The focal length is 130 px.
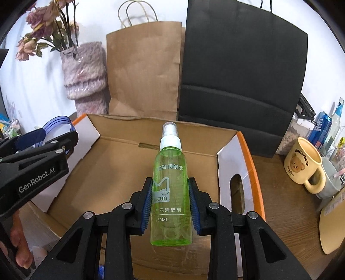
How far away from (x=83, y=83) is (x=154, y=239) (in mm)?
346

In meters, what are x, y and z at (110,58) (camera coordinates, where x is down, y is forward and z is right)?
(-0.226, 0.262, -0.155)

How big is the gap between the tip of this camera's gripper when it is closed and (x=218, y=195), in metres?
0.105

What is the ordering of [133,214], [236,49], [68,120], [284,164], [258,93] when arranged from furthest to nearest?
[284,164] → [258,93] → [236,49] → [68,120] → [133,214]

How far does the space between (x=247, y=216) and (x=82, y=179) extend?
0.813 feet

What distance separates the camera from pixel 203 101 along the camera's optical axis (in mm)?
230

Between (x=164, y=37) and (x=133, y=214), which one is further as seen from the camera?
(x=164, y=37)

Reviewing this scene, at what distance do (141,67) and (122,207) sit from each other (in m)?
0.278

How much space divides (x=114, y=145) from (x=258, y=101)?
310 millimetres

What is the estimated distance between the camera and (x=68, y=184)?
18.4 centimetres

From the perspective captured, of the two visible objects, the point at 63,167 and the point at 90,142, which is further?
the point at 90,142

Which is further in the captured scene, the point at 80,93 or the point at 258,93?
the point at 80,93

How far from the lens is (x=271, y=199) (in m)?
0.177

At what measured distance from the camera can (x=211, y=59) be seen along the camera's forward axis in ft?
0.593

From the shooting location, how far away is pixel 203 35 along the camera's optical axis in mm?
157

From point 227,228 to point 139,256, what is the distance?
135mm

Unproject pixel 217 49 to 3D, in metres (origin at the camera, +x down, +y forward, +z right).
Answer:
(-0.161, 0.167, 0.078)

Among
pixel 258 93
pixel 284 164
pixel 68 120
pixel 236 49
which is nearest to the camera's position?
pixel 68 120

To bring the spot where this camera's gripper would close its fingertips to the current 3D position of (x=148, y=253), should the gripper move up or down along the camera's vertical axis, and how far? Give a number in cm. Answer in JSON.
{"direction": "down", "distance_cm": 9.8}

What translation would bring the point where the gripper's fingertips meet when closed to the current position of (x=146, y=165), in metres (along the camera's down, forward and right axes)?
(-0.001, 0.106, -0.046)

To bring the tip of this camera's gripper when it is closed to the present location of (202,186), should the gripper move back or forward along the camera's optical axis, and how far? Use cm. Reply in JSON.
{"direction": "forward", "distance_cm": 7.6}

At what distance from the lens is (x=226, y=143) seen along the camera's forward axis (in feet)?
0.765

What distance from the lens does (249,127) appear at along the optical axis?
9.29 inches

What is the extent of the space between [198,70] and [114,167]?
231 millimetres

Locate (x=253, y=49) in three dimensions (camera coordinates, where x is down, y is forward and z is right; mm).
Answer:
(-165, 146, 141)

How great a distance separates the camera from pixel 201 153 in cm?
26.0

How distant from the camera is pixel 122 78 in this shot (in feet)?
0.913
